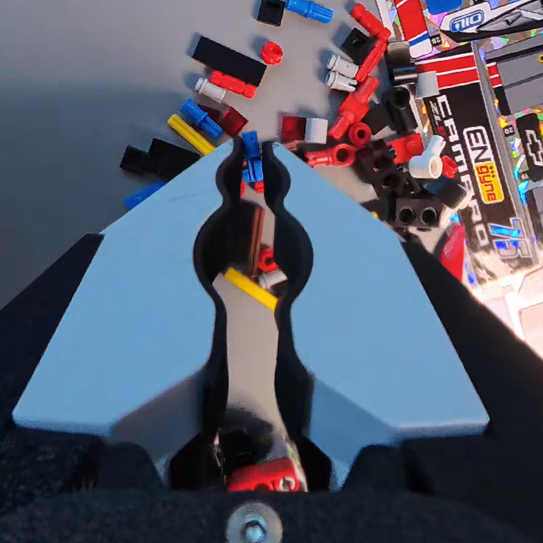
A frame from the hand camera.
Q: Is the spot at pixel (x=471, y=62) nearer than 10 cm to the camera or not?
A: No
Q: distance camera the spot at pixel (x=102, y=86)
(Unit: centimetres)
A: 15.2 cm
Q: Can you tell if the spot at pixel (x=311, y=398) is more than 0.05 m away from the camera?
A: Yes
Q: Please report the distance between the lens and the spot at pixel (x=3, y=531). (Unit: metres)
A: 0.054 m
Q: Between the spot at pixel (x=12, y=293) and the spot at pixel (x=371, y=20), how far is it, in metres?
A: 0.152 m
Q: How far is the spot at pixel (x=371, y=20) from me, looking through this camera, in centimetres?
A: 15.2 cm
